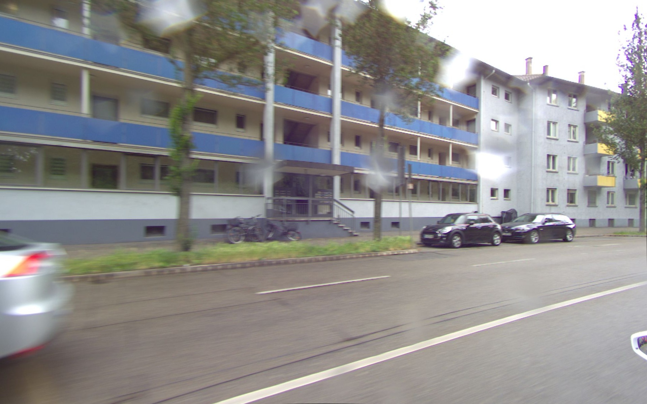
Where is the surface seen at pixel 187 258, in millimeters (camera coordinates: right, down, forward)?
(-3567, 1326, 8553)

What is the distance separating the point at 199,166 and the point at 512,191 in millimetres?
25528

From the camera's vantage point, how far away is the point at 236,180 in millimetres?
16112

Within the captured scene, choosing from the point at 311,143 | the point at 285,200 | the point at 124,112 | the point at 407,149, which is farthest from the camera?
the point at 407,149

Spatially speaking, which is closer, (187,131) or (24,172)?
(187,131)

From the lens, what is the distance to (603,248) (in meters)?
12.3

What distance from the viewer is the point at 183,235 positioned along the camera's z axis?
8863mm

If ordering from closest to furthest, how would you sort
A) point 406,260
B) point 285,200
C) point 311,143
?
point 406,260
point 285,200
point 311,143

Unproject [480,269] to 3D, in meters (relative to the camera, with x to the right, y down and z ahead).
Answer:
(3.80, 1.53, 8.16)

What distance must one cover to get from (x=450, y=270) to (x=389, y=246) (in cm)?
388

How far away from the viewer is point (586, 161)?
31335 mm

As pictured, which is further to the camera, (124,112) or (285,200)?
(285,200)

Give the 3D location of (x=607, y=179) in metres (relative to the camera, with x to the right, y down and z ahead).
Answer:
(25.05, -2.16, 29.54)

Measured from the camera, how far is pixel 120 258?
26.0 feet

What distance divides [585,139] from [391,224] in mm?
24446

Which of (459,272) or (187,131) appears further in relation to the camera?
(187,131)

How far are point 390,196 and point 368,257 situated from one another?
10.3 m

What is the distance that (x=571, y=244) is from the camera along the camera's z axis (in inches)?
546

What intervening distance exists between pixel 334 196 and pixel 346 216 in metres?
1.46

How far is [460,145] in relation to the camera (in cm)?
2569

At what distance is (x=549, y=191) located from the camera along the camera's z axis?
28.7 metres

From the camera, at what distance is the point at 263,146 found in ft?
49.9

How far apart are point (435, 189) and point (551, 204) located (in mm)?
11715
